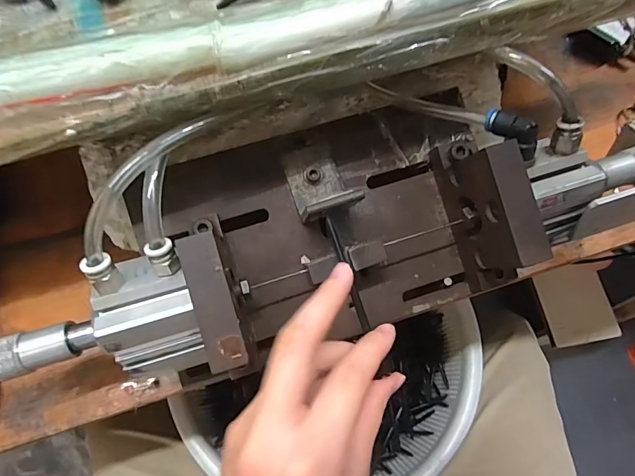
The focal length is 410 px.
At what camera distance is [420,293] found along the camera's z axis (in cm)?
29.1

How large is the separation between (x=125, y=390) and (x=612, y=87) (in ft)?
1.582

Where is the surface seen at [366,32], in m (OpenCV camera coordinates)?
(0.025, -0.105, 0.213)

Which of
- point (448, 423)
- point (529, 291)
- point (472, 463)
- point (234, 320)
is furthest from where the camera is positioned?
point (529, 291)

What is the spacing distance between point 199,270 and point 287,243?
8.6 cm

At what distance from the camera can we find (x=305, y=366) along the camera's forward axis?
17.1cm

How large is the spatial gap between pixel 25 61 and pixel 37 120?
26 mm

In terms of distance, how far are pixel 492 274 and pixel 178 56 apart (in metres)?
0.226

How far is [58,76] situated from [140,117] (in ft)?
0.122

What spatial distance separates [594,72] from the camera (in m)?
0.387

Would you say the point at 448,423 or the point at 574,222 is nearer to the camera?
the point at 574,222

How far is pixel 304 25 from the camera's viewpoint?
0.204 metres

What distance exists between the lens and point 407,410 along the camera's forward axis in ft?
1.568

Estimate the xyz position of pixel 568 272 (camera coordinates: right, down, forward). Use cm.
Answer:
(54.6, 7.6, 88.6)

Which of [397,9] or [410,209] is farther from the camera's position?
[410,209]

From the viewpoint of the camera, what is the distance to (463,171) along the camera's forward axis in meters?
0.259

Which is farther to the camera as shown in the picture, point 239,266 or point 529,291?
point 529,291

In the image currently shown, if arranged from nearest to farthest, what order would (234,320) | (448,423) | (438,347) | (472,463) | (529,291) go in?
(234,320) < (472,463) < (448,423) < (438,347) < (529,291)

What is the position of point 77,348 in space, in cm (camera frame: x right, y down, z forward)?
(-13.5, 6.3, 22.9)

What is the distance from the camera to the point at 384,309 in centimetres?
28.5

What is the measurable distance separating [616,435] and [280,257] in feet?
3.597

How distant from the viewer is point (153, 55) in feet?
0.636

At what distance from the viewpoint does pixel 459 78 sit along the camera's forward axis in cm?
32.1
